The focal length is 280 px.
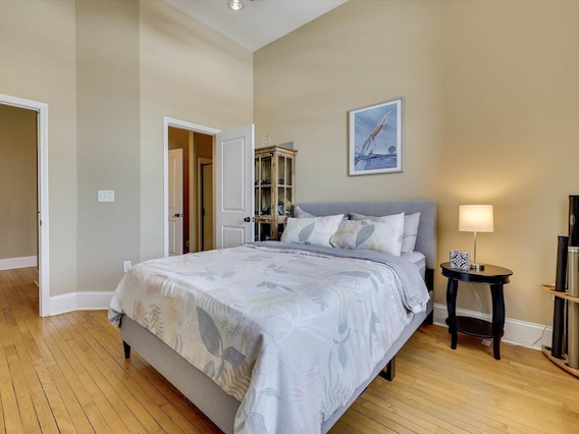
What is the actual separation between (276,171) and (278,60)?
5.76 ft

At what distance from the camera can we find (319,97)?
359 cm

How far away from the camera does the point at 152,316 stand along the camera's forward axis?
156 cm

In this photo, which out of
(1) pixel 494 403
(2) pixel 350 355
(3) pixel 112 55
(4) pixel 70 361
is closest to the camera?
(2) pixel 350 355

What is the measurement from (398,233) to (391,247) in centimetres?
14

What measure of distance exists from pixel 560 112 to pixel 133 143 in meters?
3.94

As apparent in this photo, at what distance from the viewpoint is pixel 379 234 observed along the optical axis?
243cm

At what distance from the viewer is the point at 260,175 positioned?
3793 millimetres

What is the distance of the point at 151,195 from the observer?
328 cm

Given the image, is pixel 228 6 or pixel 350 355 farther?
pixel 228 6

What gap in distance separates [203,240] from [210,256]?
137 inches

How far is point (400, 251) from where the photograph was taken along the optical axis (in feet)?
8.07

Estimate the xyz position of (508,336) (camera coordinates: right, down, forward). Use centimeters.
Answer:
(183, 101, 245)

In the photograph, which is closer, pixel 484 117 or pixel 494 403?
pixel 494 403

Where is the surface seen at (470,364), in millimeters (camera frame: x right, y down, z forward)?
(1285, 1051, 2074)

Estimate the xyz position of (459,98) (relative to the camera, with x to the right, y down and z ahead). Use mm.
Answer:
(1530, -1074, 2629)

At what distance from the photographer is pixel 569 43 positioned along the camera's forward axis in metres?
2.18

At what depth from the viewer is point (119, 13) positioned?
304 centimetres

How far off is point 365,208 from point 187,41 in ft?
10.1

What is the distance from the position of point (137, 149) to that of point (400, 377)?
3.33m

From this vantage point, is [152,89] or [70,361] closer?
[70,361]

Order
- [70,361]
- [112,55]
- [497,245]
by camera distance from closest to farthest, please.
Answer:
[70,361] < [497,245] < [112,55]

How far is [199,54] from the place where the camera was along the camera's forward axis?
3.72 metres
